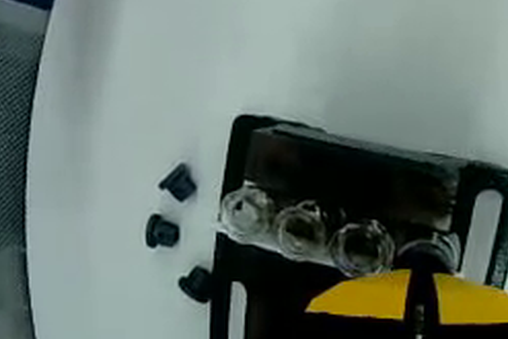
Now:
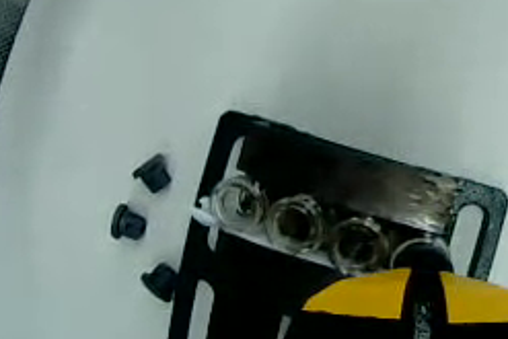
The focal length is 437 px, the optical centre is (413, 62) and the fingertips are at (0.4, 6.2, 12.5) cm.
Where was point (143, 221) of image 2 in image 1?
[175, 228]
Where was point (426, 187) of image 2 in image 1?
[431, 184]
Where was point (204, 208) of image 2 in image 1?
[220, 218]
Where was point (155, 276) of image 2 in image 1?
[191, 279]
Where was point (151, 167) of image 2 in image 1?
[175, 177]
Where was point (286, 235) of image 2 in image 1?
[297, 239]
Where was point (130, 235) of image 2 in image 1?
[164, 243]
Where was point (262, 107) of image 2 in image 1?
[275, 107]
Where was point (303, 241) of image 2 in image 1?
[312, 244]
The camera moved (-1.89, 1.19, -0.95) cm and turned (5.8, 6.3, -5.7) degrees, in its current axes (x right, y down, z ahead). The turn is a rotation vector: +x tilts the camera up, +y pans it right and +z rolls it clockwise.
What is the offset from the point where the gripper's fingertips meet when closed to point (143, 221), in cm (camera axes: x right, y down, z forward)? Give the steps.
Match in image 1: (175, 228)
Lens distortion: large, but it has little effect on this depth
With the camera's turn undone = (175, 228) rotated by (-5.8, -6.3, 5.7) degrees = (76, 265)
Disparity in x = 76 - 143 = -67 px
Pixels from centre = 76 - 413 = -337 px
Depth = (focal length * move right - pixels from centre * move ahead) / disparity = (437 * (-1.89) - (-337) * (-0.95)) / (-67) = (-825.93 - 320.15) / (-67) = -1146.08 / (-67) = 17.1 cm
Right of the camera ≈ -13.0 cm
Down from the camera ≈ 7.7 cm
Offset = (right, down, depth) - fingertips = (-13.0, 7.7, 17.1) - (0.4, 6.2, 12.5) = (-13.4, 1.5, 4.6) cm
If I closed now, would that point be between the fingertips? no
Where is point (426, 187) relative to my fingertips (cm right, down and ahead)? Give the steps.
Match in image 1: (431, 184)
Lens distortion: small
With the camera's turn undone = (431, 184) rotated by (-5.8, -6.3, 5.7) degrees = (368, 232)
Disparity in x = 368 - 426 = -58 px
Pixels from centre = 368 - 413 = -45 px
Depth = (focal length * move right - pixels from centre * move ahead) / disparity = (437 * (-1.89) - (-45) * (-0.95)) / (-58) = (-825.93 - 42.75) / (-58) = -868.68 / (-58) = 15.0 cm
Right of the camera = (x - centre x) * depth / focal length = (426 - 413) * 15.0 / 437 = 0.4 cm
Down from the camera = (y - centre y) * depth / focal length = (187 - 62) * 15.0 / 437 = 4.3 cm
Offset = (right, down, depth) - fingertips = (0.4, 4.3, 15.0) - (0.4, 6.2, 12.5) = (0.0, -1.9, 2.5) cm
If I closed now, would that point be between the fingertips? no
